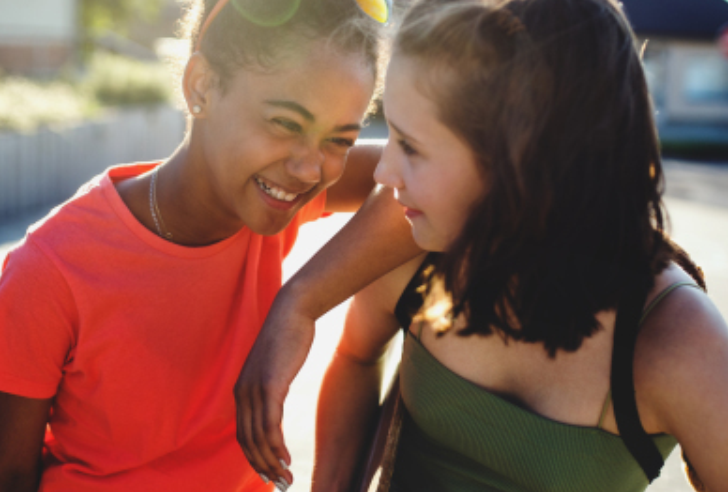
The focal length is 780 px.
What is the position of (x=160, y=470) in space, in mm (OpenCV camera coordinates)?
(-412, 454, 1572)

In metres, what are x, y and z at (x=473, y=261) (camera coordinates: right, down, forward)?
(0.19, 0.03, 1.33)

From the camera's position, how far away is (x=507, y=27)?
3.92ft

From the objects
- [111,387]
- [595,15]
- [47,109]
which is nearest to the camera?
[595,15]

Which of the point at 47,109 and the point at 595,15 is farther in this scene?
the point at 47,109

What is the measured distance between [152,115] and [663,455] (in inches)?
483

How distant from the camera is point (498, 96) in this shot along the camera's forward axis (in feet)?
3.98

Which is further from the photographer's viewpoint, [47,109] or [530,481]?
[47,109]

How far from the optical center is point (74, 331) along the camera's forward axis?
144cm

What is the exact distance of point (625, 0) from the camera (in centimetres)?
184

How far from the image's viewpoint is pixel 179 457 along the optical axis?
1.60 m

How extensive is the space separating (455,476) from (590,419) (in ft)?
0.96

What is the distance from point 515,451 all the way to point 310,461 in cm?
293

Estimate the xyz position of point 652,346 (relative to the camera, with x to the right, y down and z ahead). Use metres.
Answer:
(0.44, 0.15, 1.19)

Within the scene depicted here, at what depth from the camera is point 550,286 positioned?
1297 mm

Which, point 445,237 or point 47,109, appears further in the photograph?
point 47,109

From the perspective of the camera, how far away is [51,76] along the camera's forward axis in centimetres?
1811

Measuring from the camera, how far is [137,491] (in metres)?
1.54

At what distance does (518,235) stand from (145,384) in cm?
77

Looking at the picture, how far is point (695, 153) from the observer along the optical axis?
813 inches

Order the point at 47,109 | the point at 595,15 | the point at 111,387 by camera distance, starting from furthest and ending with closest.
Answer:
1. the point at 47,109
2. the point at 111,387
3. the point at 595,15

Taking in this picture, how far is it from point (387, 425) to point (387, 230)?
0.39m

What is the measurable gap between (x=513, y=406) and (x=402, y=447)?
0.34m
